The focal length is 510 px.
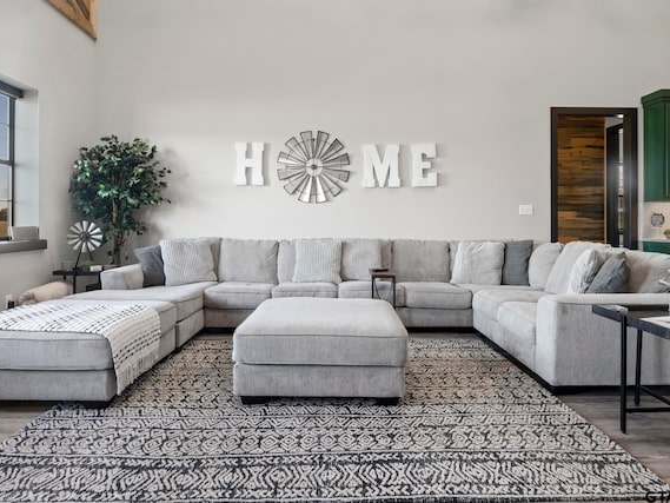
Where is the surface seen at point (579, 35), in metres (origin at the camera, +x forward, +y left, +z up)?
(5.81, -2.75, 2.42)

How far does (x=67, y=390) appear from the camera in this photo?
2.76 m

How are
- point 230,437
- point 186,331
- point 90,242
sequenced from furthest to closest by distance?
point 90,242, point 186,331, point 230,437

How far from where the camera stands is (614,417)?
8.94ft

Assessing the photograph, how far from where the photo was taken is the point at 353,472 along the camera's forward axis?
6.78 feet

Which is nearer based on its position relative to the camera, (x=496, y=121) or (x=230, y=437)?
(x=230, y=437)

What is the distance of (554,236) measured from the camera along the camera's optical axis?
5.82m

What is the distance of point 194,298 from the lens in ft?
14.7

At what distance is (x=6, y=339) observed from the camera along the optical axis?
8.90 feet

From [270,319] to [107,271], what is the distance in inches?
90.9

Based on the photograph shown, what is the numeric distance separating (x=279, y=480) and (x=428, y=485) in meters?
0.57

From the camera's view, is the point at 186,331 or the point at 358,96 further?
the point at 358,96

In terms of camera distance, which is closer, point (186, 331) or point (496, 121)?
point (186, 331)

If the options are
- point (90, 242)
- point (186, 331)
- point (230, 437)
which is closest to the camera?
point (230, 437)

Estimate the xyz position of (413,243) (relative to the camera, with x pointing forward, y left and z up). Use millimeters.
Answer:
(5542, -847, 88)

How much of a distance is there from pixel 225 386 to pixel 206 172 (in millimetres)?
3258

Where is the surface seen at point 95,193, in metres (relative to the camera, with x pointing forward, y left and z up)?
(5.44, 2.54, 0.61)

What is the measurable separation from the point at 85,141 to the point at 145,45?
129 cm

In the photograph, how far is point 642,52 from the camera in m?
5.82

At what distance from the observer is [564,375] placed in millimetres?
3033

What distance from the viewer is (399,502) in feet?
6.04

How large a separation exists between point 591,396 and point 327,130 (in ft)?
12.8

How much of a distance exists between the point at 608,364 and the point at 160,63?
5330mm
